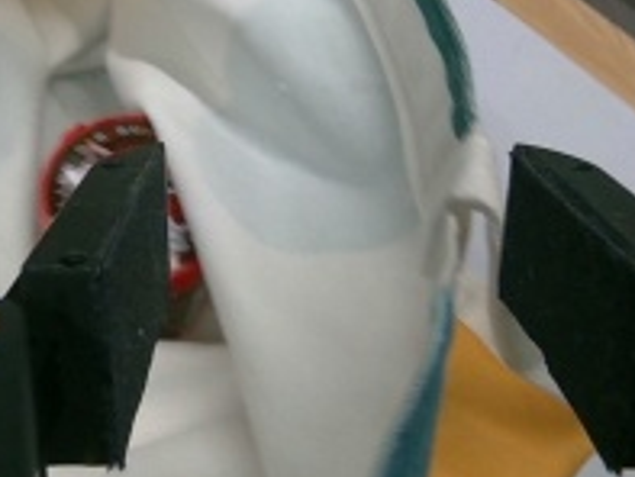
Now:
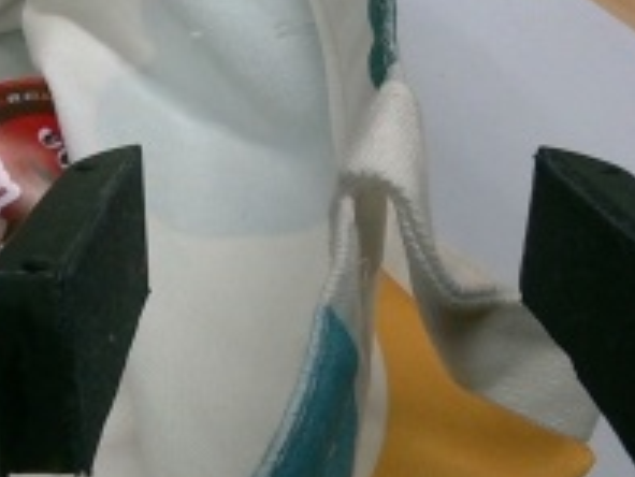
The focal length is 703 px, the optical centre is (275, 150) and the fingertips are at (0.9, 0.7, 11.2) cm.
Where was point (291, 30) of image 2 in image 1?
[365, 89]
